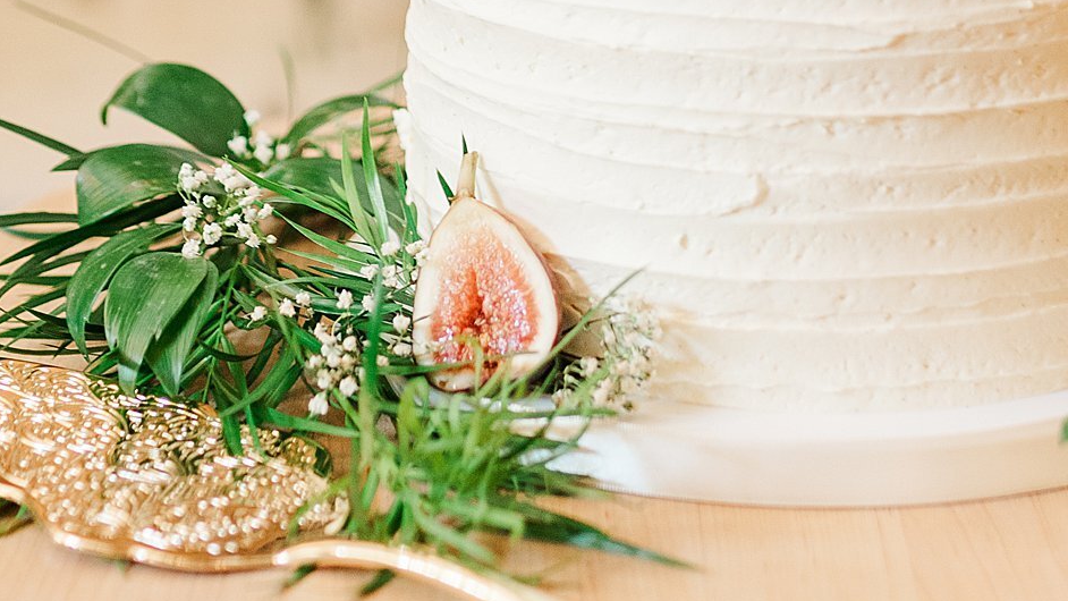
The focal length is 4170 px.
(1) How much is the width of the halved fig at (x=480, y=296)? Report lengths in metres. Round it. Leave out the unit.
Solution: 0.03
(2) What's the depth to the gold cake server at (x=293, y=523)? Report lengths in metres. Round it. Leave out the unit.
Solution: 0.95
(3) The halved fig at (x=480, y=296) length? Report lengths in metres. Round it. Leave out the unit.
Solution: 0.05
